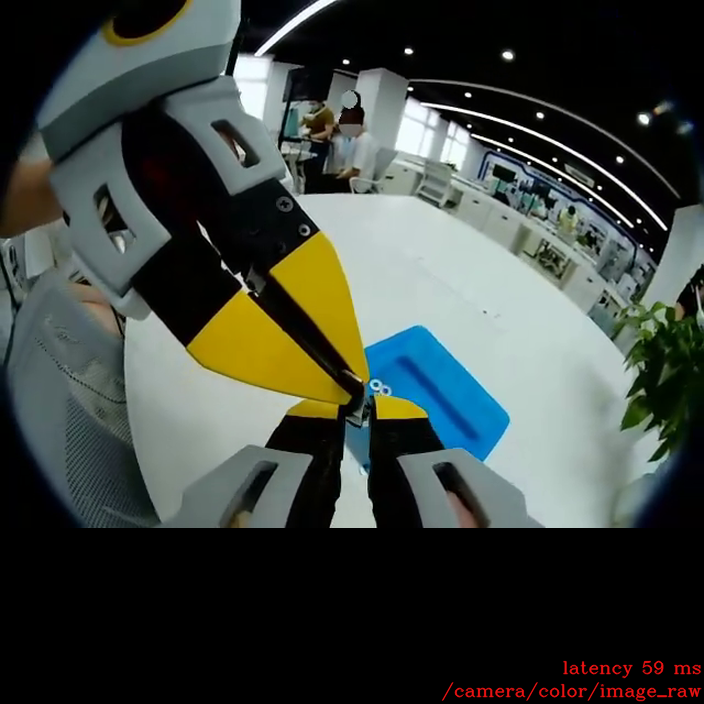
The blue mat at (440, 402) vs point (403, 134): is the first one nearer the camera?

Yes.

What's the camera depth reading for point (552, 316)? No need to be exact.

0.5 m.

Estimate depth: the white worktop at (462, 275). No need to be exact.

0.5 m.

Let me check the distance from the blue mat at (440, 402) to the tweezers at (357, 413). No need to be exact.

0.2 m.

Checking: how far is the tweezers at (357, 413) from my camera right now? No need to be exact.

0.1 m.

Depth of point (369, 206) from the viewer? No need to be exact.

0.8 m.

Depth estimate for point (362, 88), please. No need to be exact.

3.2 m.

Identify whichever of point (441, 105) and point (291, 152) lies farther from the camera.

Point (441, 105).

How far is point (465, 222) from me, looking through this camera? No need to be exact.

2.3 m.

